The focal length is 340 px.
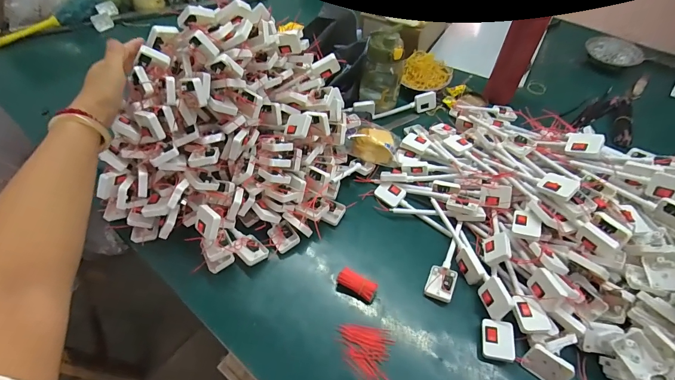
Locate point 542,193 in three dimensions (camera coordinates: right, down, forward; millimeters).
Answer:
(313, 6, 515)

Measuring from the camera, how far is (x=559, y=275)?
0.46 m

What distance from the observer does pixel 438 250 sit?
0.54 meters

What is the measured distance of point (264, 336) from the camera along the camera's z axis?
437 millimetres

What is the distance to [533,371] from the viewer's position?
427 millimetres

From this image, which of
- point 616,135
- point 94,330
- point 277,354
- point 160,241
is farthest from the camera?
point 94,330

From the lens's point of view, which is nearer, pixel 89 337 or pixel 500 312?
pixel 500 312

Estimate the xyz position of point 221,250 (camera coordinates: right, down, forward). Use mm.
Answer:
(-166, 87, 481)

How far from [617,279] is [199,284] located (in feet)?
1.91

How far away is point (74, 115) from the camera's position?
393mm

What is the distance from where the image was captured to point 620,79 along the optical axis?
81.4 centimetres

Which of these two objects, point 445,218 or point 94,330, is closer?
point 445,218

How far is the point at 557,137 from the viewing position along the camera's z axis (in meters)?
0.58

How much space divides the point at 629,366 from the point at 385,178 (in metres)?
0.40

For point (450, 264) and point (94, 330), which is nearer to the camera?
point (450, 264)

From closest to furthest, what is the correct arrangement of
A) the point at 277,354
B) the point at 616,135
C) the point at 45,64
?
1. the point at 277,354
2. the point at 616,135
3. the point at 45,64

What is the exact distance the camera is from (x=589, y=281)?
48.5 centimetres

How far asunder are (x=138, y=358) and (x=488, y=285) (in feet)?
3.53

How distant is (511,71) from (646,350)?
0.54 meters

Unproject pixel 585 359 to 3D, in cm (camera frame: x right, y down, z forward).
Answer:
(31.9, 21.8, 43.3)

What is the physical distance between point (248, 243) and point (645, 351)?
0.52m

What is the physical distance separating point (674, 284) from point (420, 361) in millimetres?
338

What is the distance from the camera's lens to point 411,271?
1.695ft
